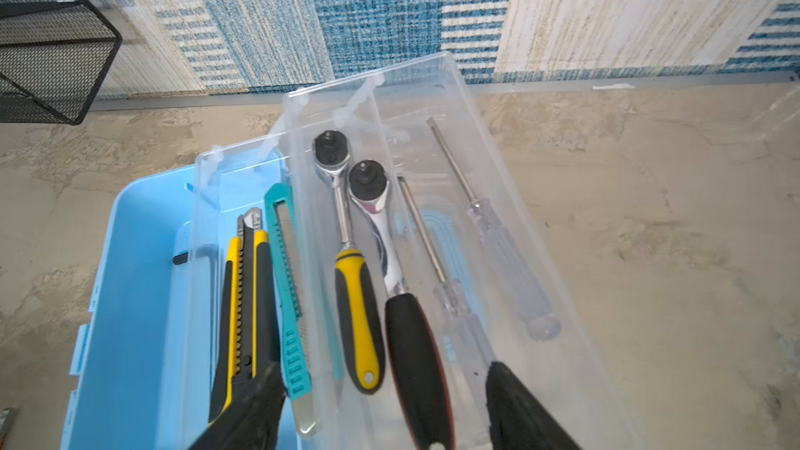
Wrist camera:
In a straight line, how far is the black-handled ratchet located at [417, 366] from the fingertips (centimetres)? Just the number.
5
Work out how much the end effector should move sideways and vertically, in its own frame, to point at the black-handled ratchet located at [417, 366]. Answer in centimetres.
2 right, 3 down
